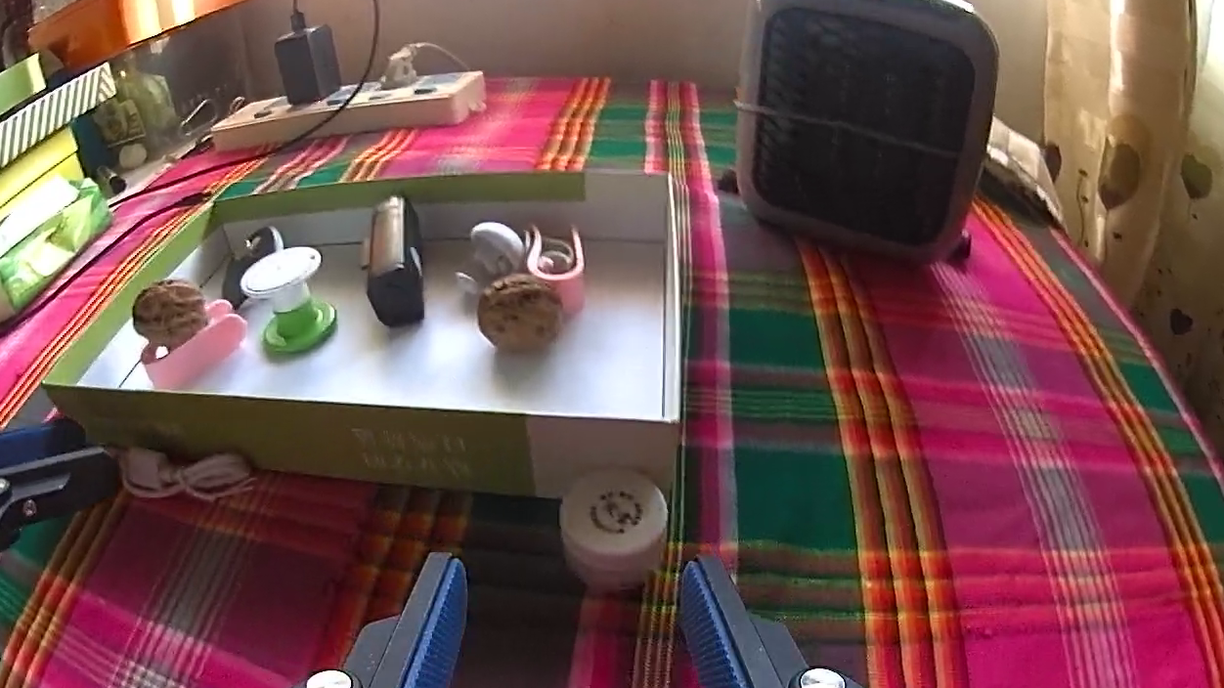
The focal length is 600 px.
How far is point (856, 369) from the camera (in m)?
0.20
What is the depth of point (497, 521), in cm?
16.8
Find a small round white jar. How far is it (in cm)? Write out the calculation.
Pixel: (615, 526)
Edges: (613, 469), (613, 590)
Size in the image = 590 - 469 = 121 px
Real size ≈ 3.1 cm
Distance from the camera = focal length * real size / size in the image = 600 * 3.1 / 121 = 15.4 cm
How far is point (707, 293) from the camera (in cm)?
24.0
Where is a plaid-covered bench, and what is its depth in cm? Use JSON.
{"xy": [965, 448], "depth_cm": 17.6}
